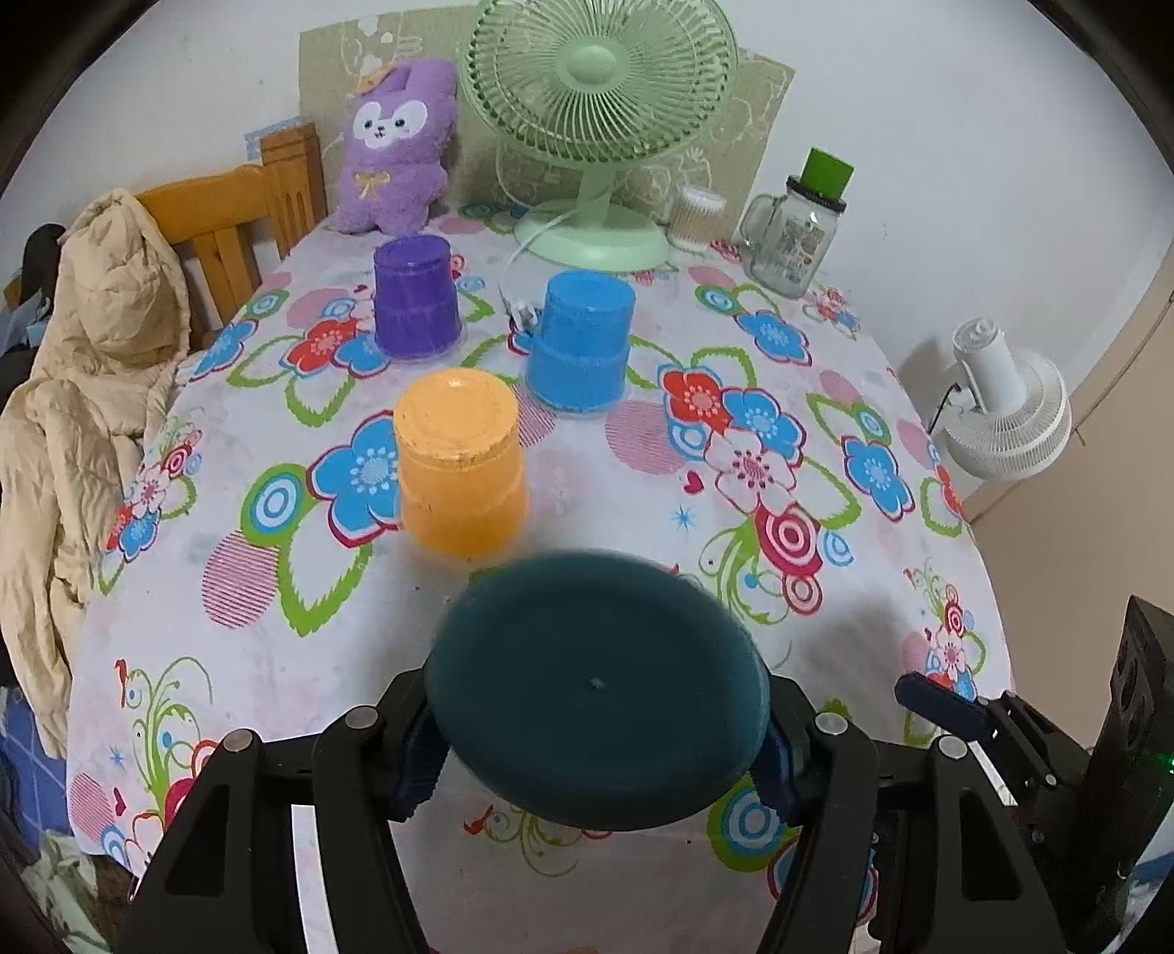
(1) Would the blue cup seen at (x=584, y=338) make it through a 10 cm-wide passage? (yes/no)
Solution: yes
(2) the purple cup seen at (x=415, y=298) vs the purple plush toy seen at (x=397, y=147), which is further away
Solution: purple plush toy
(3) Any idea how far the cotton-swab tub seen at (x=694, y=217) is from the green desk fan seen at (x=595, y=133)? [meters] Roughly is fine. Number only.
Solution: 0.21
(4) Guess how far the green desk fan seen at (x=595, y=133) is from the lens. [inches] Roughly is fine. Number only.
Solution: 10
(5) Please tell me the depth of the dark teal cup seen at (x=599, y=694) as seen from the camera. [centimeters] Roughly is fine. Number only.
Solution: 8
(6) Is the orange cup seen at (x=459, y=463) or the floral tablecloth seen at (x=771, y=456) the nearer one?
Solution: orange cup
